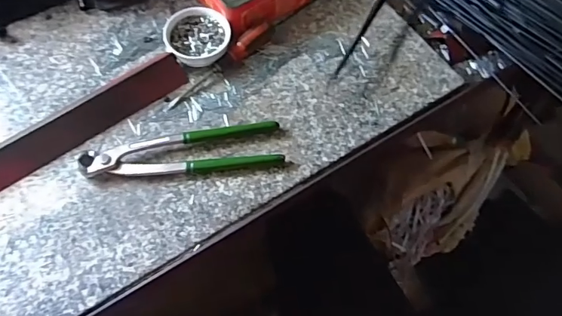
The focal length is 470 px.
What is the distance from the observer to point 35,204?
451 millimetres

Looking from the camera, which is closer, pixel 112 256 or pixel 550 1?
pixel 112 256

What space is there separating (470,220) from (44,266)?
842 millimetres

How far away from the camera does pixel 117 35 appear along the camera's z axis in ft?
1.80

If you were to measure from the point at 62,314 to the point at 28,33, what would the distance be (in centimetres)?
34.0

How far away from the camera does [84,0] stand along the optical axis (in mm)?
560

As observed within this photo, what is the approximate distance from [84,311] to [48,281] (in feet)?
0.15

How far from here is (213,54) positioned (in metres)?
0.52

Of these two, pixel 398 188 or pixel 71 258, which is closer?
pixel 71 258

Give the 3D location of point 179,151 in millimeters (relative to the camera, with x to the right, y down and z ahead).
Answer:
(-106, -6, 485)

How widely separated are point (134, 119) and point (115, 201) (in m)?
0.10

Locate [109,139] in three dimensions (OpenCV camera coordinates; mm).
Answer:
(-181, -20, 486)

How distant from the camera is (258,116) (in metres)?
0.51

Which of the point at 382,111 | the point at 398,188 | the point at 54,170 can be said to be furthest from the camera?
the point at 398,188

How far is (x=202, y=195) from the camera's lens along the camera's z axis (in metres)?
0.46

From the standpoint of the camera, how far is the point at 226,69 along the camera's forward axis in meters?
0.53

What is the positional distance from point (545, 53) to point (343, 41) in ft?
0.74

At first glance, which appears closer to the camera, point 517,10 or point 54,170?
point 54,170

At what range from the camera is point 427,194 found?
0.97 meters

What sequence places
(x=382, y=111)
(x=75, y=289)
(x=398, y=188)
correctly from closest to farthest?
(x=75, y=289), (x=382, y=111), (x=398, y=188)

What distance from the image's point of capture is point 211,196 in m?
0.46

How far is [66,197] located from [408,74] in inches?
15.44

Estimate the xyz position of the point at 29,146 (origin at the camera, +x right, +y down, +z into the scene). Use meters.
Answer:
(-0.265, -0.012, 0.484)
